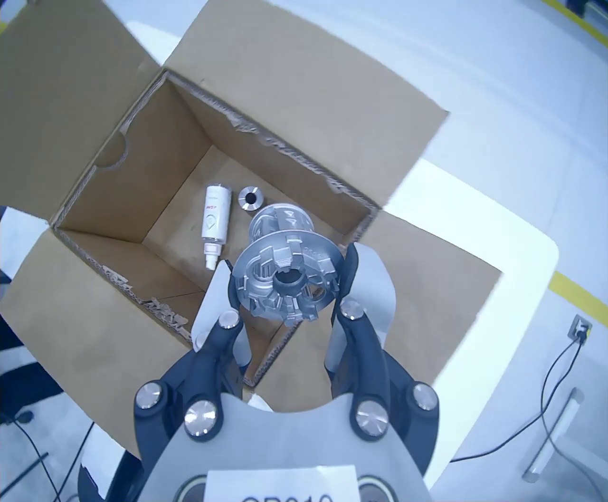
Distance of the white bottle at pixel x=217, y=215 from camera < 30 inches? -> Yes
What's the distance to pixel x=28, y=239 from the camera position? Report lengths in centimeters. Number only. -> 43.4
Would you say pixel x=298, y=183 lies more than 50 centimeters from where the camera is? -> No
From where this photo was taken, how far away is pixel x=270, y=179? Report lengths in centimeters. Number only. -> 38.5
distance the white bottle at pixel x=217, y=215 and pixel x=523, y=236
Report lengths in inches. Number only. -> 20.8
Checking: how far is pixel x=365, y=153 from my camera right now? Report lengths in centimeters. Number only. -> 25.1
